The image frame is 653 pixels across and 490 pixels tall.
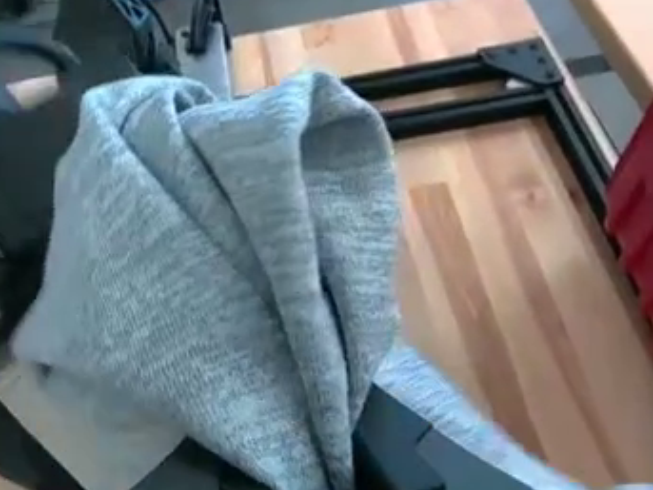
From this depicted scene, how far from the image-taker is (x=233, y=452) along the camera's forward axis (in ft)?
0.217

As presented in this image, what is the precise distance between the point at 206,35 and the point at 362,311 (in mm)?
556

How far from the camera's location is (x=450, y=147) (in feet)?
1.938

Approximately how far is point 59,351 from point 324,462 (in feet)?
0.146

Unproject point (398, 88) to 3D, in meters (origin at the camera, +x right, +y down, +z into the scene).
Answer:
(0.066, -0.148, 0.614)

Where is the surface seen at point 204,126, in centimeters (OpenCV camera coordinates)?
(-1.8, -1.7, 8.8)

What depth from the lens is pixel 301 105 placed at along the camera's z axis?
0.088 m

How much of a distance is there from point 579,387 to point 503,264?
0.366ft

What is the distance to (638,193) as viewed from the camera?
1.468 feet

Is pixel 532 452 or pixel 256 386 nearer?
pixel 256 386

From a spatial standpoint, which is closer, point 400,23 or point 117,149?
point 117,149

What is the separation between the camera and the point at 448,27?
26.54 inches

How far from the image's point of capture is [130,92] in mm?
97

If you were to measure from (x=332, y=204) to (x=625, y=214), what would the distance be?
43.3 centimetres

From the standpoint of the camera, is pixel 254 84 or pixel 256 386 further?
pixel 254 84

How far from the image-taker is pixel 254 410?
7.8 centimetres

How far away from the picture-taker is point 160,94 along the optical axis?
94 mm
